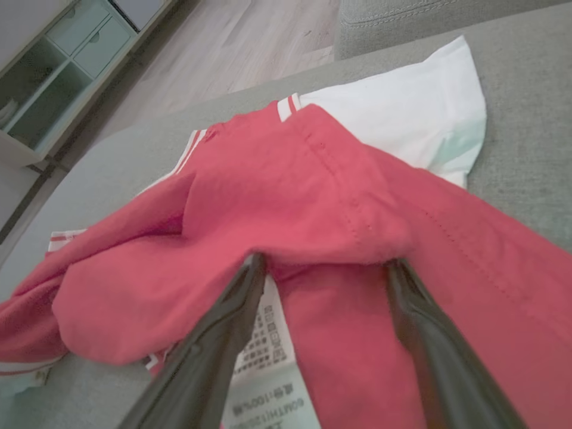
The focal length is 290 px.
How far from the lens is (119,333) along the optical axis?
15.0 cm

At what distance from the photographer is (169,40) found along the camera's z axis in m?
2.27

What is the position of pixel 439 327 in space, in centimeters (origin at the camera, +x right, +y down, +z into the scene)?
(3.8, 2.8, 6.7)

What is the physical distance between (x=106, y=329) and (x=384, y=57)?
0.831ft

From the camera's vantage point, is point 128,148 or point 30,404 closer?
point 30,404

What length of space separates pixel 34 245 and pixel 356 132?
1.350 feet

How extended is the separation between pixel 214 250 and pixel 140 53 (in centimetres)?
269.7

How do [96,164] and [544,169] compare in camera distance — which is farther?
[96,164]

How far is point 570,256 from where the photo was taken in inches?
3.19

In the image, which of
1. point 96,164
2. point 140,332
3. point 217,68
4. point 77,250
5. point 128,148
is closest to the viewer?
point 140,332

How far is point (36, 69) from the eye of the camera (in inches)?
66.41

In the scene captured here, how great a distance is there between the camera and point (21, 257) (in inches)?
15.19

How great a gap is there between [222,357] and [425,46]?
0.23m

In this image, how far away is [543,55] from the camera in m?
0.14

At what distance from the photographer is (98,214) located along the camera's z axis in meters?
0.31

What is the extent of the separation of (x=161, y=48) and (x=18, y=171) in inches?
47.69

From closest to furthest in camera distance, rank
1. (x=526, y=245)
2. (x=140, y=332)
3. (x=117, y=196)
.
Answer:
(x=526, y=245) → (x=140, y=332) → (x=117, y=196)

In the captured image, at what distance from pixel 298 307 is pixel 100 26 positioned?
93.27 inches

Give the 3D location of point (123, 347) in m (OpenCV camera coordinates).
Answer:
(-0.080, 0.065, 0.148)

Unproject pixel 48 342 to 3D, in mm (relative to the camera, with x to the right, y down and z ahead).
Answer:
(-147, 79, 188)

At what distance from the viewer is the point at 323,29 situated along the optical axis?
1149 mm

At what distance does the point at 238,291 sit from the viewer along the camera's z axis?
0.09m

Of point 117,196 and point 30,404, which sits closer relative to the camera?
point 30,404
